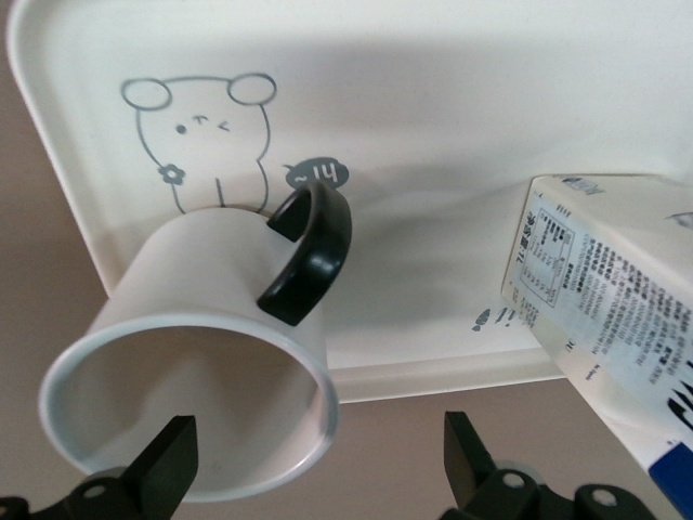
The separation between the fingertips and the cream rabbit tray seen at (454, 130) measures 137 millimeters.
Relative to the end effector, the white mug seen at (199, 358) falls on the left.
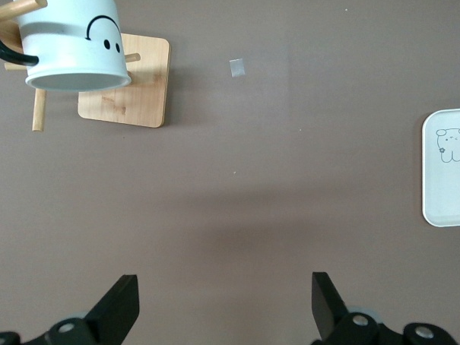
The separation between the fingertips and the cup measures 250 millimeters.
